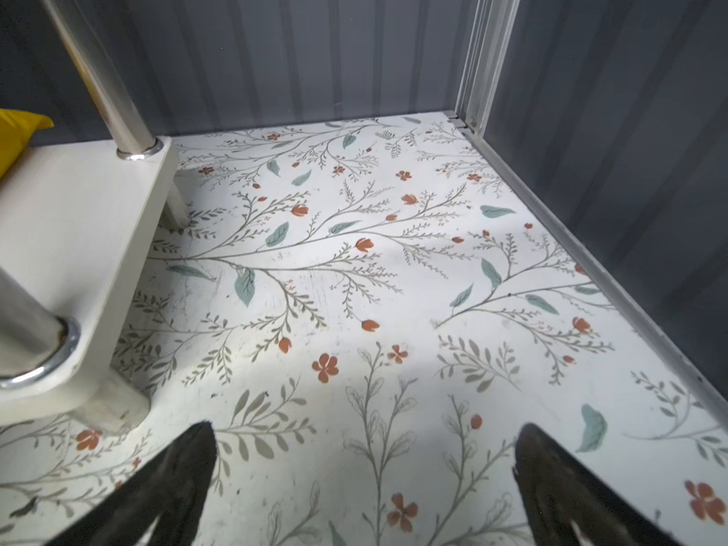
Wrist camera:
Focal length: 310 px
Check whether the distance from the camera to the spot at (293, 281) is below 13 inches. Yes or no? -> Yes.
Depth-wise, the spot at (661, 174) or the spot at (136, 52): which comes first? -> The spot at (661, 174).
Am I right that the spot at (221, 81) is closer to the camera than the spot at (713, 334), or not? Yes or no? -> No.
Estimate depth: the spot at (221, 46). -> 14.2 inches.
What distance is the spot at (684, 410) from the camera at? -> 6.9 inches.
